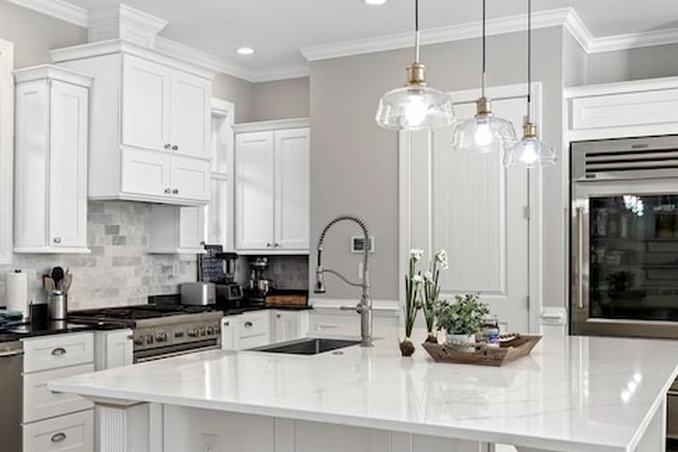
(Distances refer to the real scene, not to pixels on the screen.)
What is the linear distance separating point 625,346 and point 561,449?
188 centimetres

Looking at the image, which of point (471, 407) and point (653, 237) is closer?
point (471, 407)

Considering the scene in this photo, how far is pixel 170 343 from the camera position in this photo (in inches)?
183

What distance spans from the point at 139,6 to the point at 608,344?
11.3 ft

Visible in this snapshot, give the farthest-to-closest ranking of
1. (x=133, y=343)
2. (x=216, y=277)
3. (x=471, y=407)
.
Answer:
(x=216, y=277), (x=133, y=343), (x=471, y=407)

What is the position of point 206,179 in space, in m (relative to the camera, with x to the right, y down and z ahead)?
(-0.95, -0.33, 5.39)

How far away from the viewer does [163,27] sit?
17.0 ft

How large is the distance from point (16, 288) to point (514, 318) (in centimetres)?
319

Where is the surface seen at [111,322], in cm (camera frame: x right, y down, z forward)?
(-131, 56, 428)

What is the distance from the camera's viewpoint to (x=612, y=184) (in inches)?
197

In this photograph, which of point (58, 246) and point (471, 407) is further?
point (58, 246)

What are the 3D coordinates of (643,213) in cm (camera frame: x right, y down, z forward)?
(197, -8, 495)

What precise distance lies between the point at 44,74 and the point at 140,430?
2731 millimetres

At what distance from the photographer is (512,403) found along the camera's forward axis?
6.82 feet

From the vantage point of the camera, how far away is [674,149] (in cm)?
488

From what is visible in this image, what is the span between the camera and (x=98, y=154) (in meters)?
4.68

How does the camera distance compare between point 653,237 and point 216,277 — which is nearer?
point 653,237

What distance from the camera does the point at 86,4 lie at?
4.80m

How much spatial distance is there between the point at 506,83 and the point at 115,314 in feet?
9.94

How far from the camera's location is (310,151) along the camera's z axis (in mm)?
5972

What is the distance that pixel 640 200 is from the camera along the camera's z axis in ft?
16.3

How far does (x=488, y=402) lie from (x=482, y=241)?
128 inches

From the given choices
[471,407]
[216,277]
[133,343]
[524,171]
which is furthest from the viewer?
[216,277]
